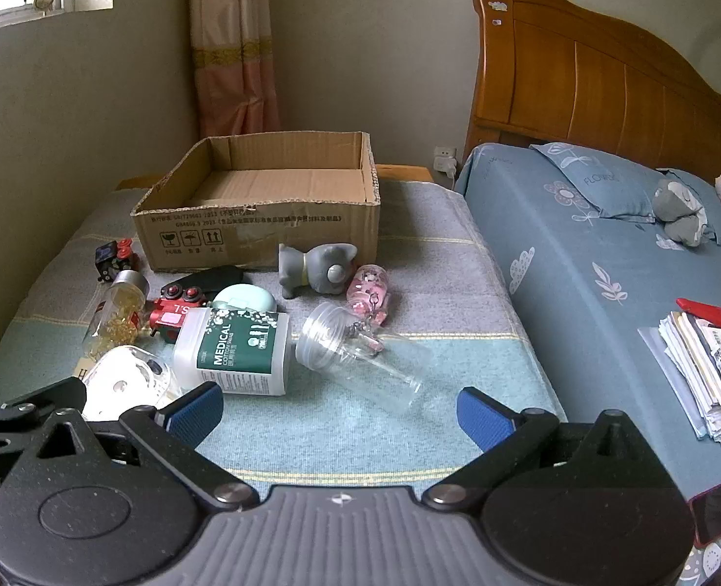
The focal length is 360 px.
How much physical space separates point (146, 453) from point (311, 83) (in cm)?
133.0

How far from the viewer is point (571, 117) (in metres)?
1.022

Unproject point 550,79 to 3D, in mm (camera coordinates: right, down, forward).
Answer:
(655, -730, 958)

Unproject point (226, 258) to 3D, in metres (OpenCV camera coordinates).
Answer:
(-0.137, -0.036, 0.354)

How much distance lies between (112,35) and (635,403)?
1102 millimetres

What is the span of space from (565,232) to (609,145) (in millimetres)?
750

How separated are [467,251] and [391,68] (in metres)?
1.016

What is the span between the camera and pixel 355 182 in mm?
502

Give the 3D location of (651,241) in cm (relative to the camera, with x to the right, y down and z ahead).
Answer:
(78.1, -14.4, 73.1)

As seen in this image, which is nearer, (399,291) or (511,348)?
(511,348)

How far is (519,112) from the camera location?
1.030m

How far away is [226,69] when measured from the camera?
80.7cm

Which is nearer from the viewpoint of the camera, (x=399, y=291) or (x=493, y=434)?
(x=493, y=434)

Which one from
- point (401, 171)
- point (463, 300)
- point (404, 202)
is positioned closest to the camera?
point (463, 300)

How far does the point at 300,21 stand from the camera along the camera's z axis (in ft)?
3.207

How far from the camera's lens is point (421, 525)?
0.048 meters

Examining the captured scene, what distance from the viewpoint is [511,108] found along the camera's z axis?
1024 mm

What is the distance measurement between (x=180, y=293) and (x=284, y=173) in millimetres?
291

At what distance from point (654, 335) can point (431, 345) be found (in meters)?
0.492

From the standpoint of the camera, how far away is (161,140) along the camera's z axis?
77.0 cm

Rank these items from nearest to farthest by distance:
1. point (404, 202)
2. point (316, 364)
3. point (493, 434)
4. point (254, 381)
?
point (493, 434) < point (254, 381) < point (316, 364) < point (404, 202)

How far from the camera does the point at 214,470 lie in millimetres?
61

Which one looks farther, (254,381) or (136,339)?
(136,339)
